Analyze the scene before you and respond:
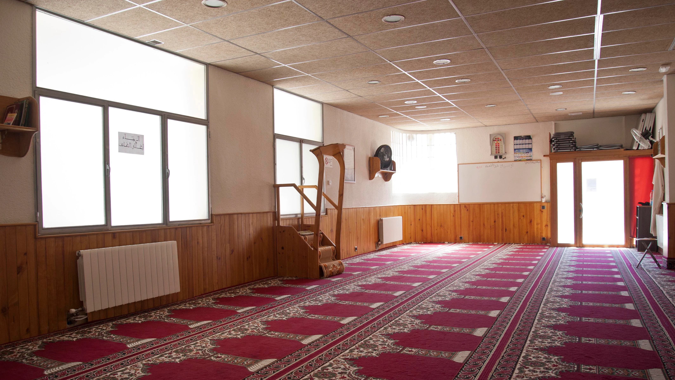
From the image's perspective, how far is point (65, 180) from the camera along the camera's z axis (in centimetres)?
458

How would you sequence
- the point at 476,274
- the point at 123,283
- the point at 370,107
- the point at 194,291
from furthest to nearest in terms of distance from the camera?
the point at 370,107 → the point at 476,274 → the point at 194,291 → the point at 123,283

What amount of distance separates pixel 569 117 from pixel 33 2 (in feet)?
34.2

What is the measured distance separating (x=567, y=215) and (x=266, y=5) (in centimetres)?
905

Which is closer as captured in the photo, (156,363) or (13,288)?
(156,363)

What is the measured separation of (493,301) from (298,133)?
4.40 metres

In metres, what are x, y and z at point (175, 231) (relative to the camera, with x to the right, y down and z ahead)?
(-1.93, 0.49, 5.62)

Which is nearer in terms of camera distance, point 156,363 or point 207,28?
point 156,363

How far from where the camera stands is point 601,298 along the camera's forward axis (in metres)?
5.27

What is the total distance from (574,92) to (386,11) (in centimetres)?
520

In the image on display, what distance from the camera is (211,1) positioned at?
14.0 ft

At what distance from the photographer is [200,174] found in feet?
20.0

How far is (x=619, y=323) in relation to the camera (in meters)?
4.24

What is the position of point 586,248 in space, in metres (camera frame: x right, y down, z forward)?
(5.52, 1.29, 10.50)

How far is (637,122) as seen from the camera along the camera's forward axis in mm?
10508

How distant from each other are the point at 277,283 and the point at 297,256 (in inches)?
24.1

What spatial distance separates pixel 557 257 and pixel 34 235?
8351 millimetres

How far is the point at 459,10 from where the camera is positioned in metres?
4.55

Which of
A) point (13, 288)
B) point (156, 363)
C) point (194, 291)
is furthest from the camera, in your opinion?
point (194, 291)

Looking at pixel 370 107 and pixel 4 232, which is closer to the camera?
pixel 4 232

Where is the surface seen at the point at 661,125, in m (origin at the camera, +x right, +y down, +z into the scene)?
(5.96, -1.19, 8.70)

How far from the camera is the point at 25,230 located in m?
4.16

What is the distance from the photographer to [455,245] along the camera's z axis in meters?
11.6
